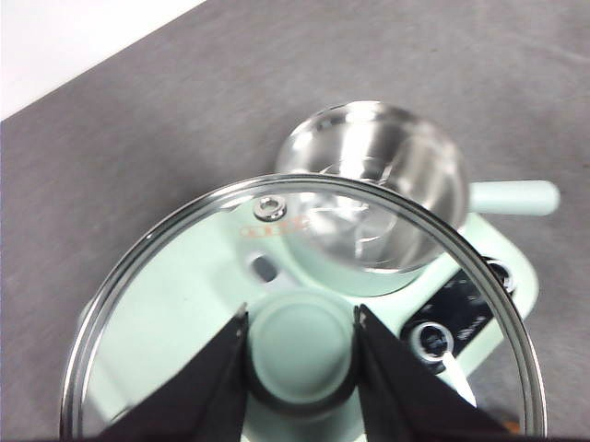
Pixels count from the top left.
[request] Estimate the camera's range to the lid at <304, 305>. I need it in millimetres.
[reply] Approximately 107 mm.
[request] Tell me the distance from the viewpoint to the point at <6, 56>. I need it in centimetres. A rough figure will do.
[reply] Roughly 48 cm from the viewpoint.
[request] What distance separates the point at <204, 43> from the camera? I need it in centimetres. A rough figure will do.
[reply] Somewhere near 58 cm.
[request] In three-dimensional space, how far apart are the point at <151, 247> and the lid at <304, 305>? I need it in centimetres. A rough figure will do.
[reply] About 8 cm.
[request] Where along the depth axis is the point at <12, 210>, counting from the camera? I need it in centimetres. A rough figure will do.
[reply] Around 48 cm.
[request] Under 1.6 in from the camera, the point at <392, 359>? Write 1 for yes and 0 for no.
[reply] 0
